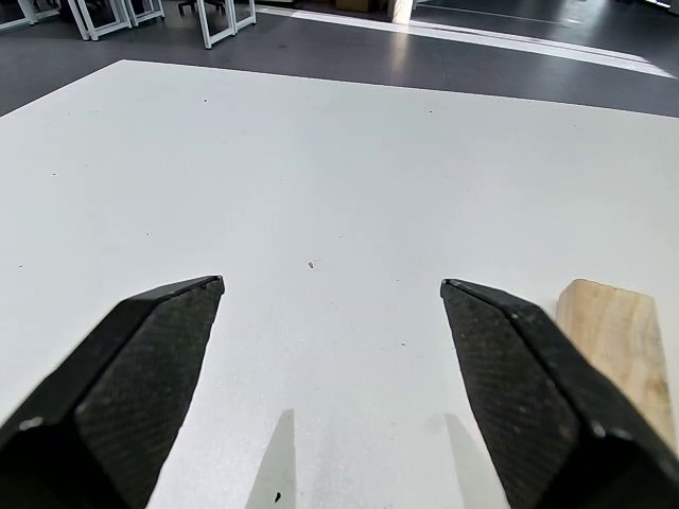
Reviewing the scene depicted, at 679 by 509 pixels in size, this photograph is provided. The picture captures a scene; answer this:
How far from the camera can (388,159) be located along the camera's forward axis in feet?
0.915

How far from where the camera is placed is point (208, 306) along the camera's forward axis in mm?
90

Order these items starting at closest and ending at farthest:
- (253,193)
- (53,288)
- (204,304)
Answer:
(204,304), (53,288), (253,193)

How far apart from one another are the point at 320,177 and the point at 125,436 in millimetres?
226

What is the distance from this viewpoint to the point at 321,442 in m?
0.128

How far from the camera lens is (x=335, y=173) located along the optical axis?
0.261m

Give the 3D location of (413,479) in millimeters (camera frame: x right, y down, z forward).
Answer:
(27, 78, 120)

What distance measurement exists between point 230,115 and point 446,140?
0.215m

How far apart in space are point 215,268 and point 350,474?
128 millimetres

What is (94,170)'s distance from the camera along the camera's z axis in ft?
0.830

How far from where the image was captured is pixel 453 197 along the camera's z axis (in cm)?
24.3

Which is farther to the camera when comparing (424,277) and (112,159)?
(112,159)

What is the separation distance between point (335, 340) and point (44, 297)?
158 mm

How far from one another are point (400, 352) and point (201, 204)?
0.562 ft

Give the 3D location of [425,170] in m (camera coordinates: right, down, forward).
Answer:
(0.072, -0.085, 0.269)

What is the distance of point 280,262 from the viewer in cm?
19.3

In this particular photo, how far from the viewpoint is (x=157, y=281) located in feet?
0.593

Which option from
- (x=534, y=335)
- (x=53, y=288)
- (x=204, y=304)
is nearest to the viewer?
(x=534, y=335)

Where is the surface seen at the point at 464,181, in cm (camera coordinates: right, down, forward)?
(10.0, -7.2, 25.9)

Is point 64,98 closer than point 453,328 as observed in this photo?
No

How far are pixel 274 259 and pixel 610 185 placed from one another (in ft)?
0.908

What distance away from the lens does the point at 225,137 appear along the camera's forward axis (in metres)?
0.294

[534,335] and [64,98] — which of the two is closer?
[534,335]
